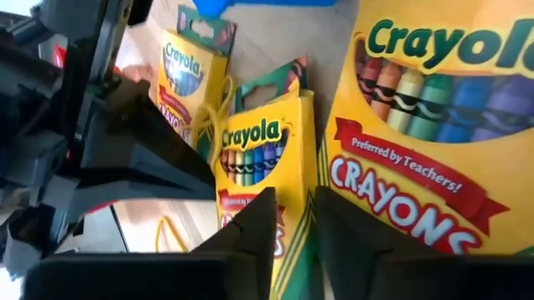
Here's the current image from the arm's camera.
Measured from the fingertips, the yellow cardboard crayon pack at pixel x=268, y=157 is 0.8 inches away.
